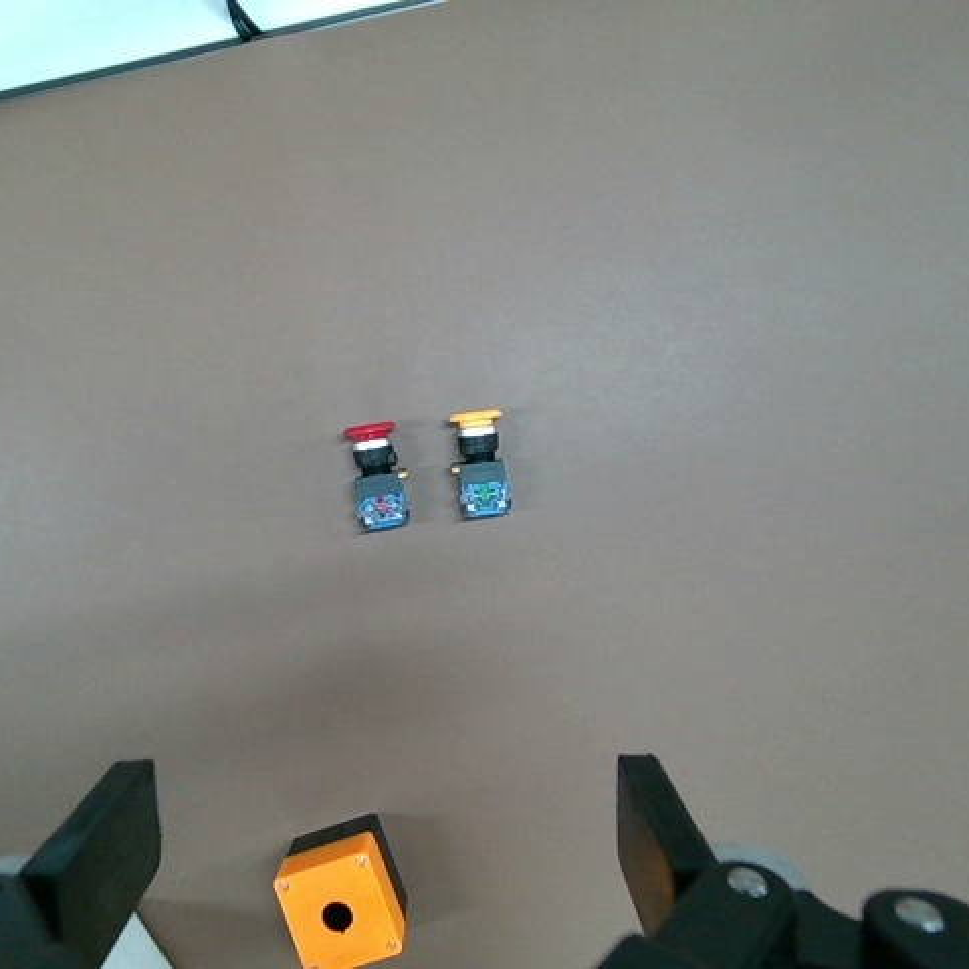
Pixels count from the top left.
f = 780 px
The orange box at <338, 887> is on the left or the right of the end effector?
Left
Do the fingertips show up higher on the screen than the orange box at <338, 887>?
Yes
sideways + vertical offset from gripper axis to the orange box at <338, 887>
Left by 5.7 cm, down by 26.4 cm
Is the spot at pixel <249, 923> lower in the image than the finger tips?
Yes
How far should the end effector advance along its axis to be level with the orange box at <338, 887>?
35.6 cm
